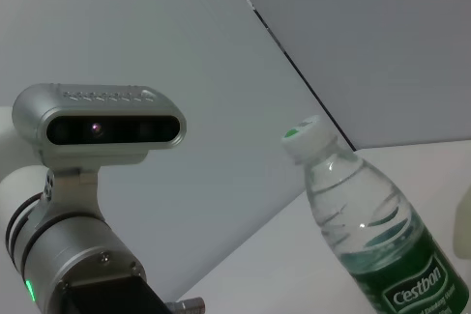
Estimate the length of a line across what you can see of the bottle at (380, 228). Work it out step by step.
True size ≈ 6.0 cm
Edge pixels: (338, 258), (413, 206)
Size in pixels = √((413 - 338)² + (258 - 206)²) = 91 px
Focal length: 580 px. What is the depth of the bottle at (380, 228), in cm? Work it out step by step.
Depth = focal length · true size / size in pixels = 580 · 6.0 / 91 = 38.2 cm
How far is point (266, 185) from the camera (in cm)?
87.7
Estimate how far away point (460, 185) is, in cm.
59.4
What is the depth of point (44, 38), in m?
0.816
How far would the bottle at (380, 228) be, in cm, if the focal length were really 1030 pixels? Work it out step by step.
Depth = focal length · true size / size in pixels = 1030 · 6.0 / 91 = 67.9 cm
